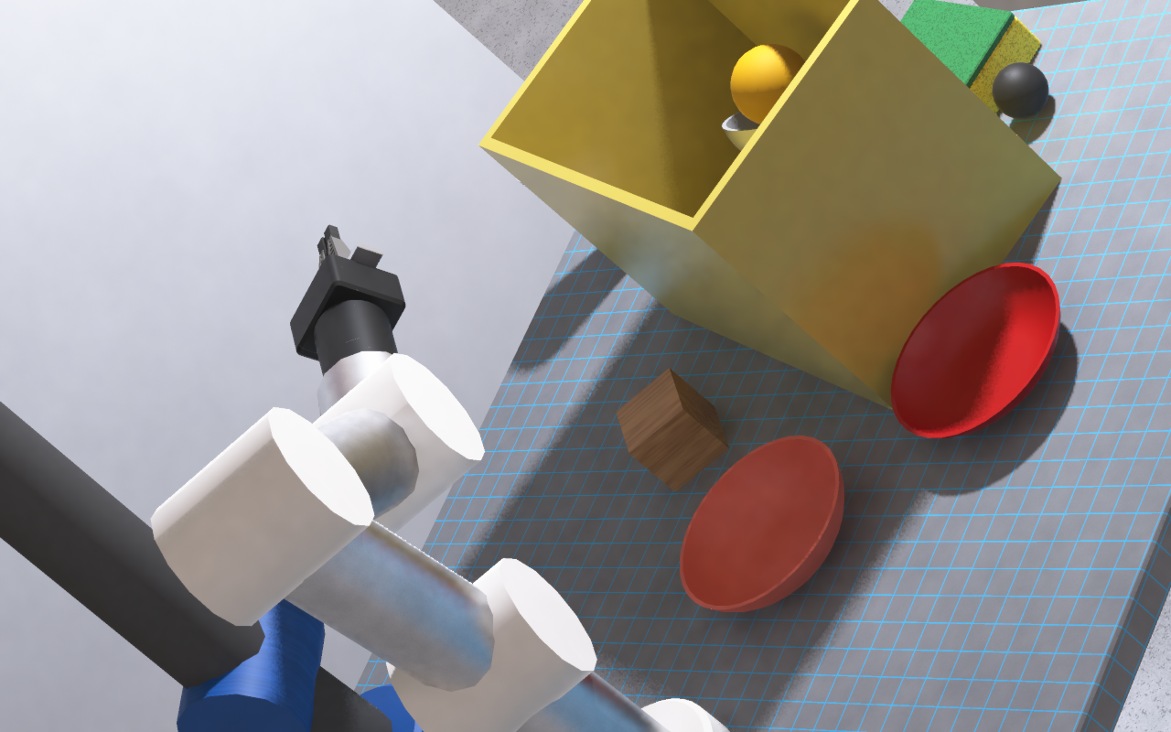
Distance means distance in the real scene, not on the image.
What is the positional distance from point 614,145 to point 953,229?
30.8cm

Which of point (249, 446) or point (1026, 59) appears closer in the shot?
point (249, 446)

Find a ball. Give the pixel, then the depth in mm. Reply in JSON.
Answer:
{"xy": [763, 79], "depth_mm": 2872}

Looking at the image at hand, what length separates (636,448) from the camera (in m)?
2.951

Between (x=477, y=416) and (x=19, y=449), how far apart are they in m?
0.742

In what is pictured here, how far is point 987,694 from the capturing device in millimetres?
2628

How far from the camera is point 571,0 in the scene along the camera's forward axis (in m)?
4.849

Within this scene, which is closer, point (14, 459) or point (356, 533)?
point (356, 533)

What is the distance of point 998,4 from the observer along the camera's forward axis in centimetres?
357.6

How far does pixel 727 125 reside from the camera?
294.6cm

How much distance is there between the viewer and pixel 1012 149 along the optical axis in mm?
2855

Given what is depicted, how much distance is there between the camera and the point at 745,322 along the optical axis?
115.47 inches

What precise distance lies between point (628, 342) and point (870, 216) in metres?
0.367

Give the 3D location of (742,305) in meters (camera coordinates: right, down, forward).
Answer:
(0.108, -0.042, 2.875)

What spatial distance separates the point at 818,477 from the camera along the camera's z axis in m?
2.852

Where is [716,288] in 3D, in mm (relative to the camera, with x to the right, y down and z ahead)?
(91, -53, 2882)

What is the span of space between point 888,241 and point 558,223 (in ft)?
2.382
